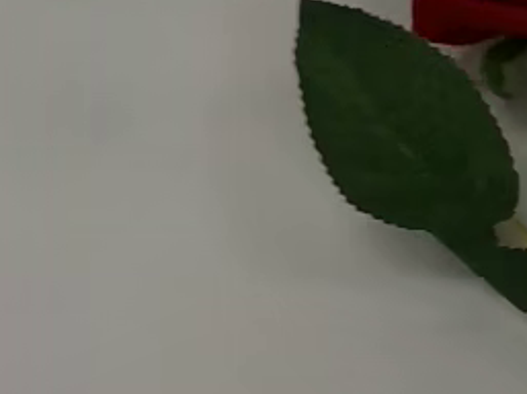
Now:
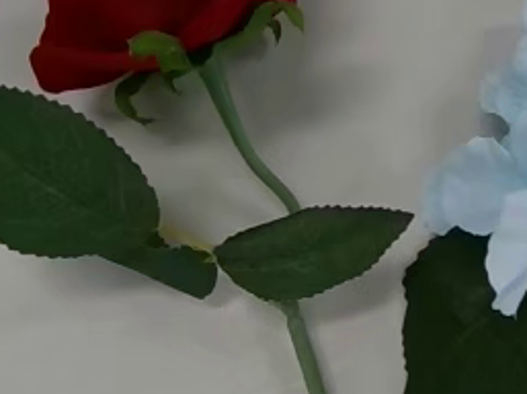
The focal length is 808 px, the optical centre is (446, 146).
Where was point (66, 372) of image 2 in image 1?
[364, 349]
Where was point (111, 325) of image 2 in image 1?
[420, 311]
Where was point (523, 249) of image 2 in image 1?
out of view
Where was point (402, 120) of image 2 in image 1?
out of view
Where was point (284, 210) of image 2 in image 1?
out of view
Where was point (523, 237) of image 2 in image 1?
out of view
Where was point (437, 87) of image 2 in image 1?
out of view
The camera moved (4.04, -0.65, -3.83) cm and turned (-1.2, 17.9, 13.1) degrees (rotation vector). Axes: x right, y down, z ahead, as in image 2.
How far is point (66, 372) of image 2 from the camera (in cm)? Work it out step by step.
Same point in image 1: (364, 349)
Lens distortion: small
Corrected for the turn = (364, 349) rotated by (1.2, -17.9, -13.1) degrees = (147, 390)
Parallax in x = 147 - 66 = 81 px
Pixels from centre = 147 - 446 = -299 px
Depth = (focal length * move right - pixels from centre * move ahead) / parallax = (808 * 4.04 - (-299) * (-3.83)) / 81 = (3264.32 - 1145.17) / 81 = 2119.15 / 81 = 26.2 cm
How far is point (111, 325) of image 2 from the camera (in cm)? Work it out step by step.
Same point in image 1: (420, 311)
Lens distortion: small
Corrected for the turn = (420, 311) rotated by (1.2, -17.9, -13.1) degrees = (199, 333)
Parallax in x = 199 - 111 = 88 px
Pixels from centre = 199 - 446 = -247 px
Depth = (focal length * move right - pixels from centre * move ahead) / parallax = (808 * 4.04 - (-247) * (-3.83)) / 88 = (3264.32 - 946.01) / 88 = 2318.31 / 88 = 26.3 cm
